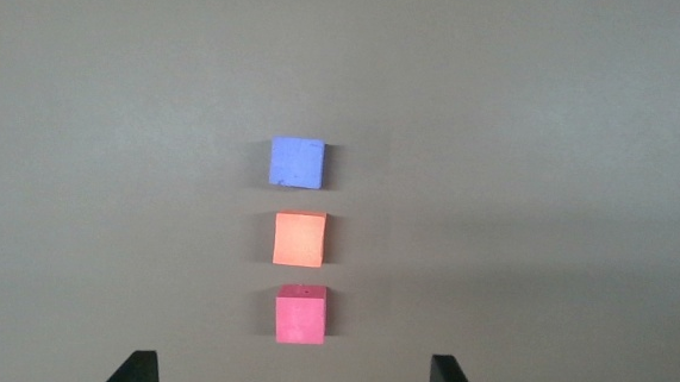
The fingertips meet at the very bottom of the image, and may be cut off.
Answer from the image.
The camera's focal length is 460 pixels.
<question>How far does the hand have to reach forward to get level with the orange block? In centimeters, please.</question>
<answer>around 40.8 cm</answer>
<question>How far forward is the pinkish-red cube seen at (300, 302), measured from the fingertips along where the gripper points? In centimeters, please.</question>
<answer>around 40.4 cm</answer>
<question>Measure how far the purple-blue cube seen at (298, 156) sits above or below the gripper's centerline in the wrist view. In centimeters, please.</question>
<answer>8.7 cm up</answer>
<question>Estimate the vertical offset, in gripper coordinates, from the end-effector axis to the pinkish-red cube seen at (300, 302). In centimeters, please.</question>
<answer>9.4 cm down</answer>
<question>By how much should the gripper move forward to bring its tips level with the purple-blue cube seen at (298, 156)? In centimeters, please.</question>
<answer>around 40.4 cm</answer>
